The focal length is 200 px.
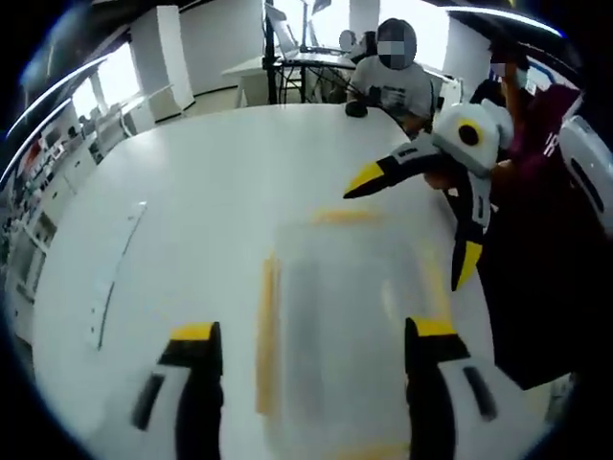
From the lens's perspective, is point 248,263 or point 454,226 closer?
point 248,263

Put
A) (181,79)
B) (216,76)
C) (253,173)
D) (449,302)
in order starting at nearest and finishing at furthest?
(449,302) → (253,173) → (181,79) → (216,76)

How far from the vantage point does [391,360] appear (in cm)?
16.9

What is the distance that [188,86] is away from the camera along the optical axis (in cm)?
280.7

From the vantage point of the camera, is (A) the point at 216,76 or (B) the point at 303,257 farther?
(A) the point at 216,76

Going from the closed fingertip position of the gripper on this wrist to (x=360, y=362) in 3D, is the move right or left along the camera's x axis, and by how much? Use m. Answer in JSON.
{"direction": "right", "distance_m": 0.055}

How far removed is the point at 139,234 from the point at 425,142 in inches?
17.90

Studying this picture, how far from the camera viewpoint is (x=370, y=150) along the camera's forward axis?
0.389 metres

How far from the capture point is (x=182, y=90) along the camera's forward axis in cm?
266.9

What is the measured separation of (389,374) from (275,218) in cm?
24.5

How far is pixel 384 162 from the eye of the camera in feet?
0.635

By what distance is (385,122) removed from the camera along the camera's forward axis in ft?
1.611

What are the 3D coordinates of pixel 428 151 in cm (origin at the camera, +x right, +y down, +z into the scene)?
(13.3, -8.7, 18.6)

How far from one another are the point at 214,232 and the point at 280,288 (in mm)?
129

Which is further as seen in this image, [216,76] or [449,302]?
[216,76]

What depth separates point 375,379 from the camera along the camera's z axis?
15.8 cm

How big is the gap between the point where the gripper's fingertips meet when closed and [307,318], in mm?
88

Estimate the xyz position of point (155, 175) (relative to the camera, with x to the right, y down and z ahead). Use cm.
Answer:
(-36.4, -12.5, 35.9)

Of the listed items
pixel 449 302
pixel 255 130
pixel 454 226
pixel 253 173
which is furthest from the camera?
pixel 255 130

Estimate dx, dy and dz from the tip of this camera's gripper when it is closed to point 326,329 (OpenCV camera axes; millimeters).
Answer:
(19, 55, 69)

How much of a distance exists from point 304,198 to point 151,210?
29.0cm

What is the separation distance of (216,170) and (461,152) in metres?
0.394

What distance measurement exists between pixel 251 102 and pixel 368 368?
8.121 ft

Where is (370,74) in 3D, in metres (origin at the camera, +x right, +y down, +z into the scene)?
(0.299, -0.775, 0.755)

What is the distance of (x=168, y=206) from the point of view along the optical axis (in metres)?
0.297

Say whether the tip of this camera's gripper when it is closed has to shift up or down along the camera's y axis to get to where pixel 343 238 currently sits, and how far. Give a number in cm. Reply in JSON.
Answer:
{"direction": "up", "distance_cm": 3.9}

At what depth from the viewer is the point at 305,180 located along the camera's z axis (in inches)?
12.91
